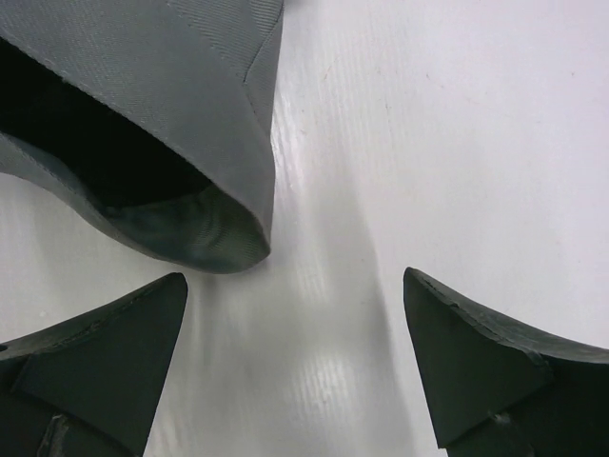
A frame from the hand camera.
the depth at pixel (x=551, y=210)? About 19.3 centimetres
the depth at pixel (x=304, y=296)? About 17.3 centimetres
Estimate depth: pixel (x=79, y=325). About 9.2 centimetres
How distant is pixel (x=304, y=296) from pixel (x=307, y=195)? About 4.7 centimetres
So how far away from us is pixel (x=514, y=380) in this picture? About 7.0 centimetres
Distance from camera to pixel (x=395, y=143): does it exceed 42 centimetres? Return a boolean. False
